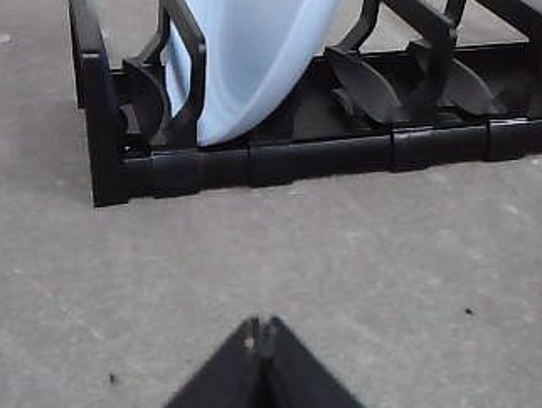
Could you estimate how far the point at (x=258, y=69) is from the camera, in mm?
approx. 387 millimeters
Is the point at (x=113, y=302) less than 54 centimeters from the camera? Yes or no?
yes
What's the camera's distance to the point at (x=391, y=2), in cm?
approx. 44.2 centimeters
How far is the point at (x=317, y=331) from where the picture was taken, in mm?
approx. 307 millimeters
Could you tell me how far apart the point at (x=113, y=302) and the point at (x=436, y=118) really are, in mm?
approx. 214 millimeters
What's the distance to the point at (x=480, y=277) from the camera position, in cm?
approx. 34.2 centimeters
